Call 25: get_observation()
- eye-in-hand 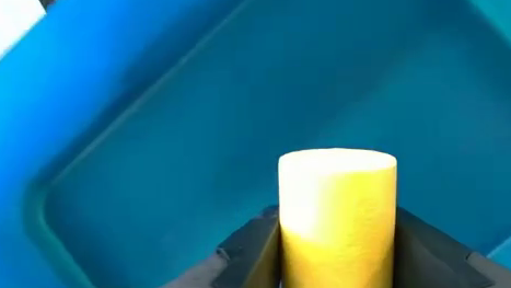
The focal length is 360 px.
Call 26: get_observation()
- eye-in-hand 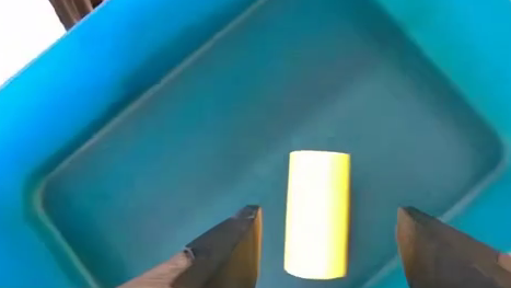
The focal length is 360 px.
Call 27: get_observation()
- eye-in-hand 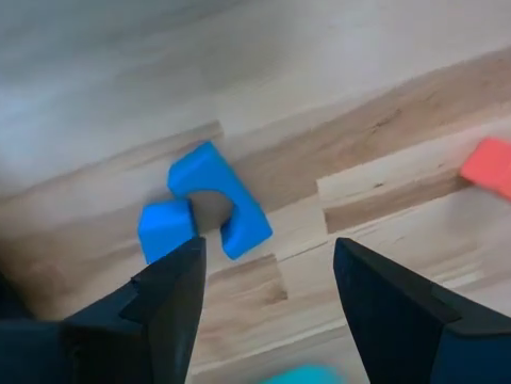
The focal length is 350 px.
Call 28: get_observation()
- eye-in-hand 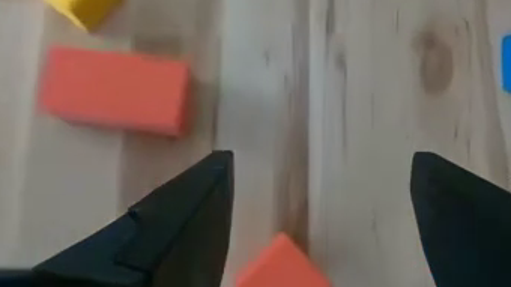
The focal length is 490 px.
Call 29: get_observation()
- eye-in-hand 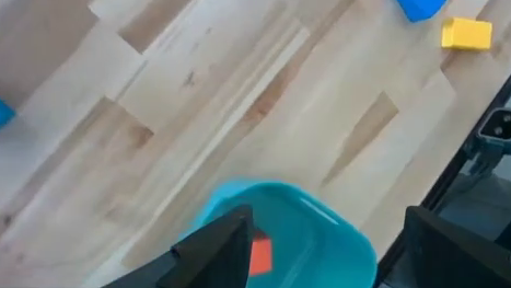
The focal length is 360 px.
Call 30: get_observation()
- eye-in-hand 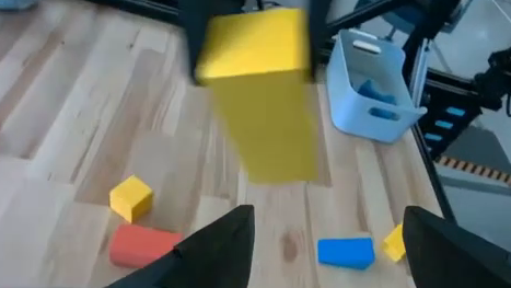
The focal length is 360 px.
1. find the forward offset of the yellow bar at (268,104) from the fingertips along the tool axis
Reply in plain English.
The remaining forward travel before the fingers are even with the yellow bar at (268,104) is 0.6 inches.
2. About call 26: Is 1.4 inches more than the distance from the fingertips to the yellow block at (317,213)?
No.
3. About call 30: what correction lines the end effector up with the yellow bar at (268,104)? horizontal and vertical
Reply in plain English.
The sideways and vertical offset from the gripper's axis to the yellow bar at (268,104) is 0.8 inches to the left and 1.3 inches up.
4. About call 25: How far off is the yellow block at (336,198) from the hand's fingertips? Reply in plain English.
Straight-line range from the fingertips to the yellow block at (336,198): 1.2 inches.
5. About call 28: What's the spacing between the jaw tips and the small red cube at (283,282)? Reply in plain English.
From the end effector fingertips to the small red cube at (283,282) it is 4.0 inches.
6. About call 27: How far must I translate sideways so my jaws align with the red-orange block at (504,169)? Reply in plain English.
Laterally, the red-orange block at (504,169) lies away from the gripper tips by 5.8 inches to the right.
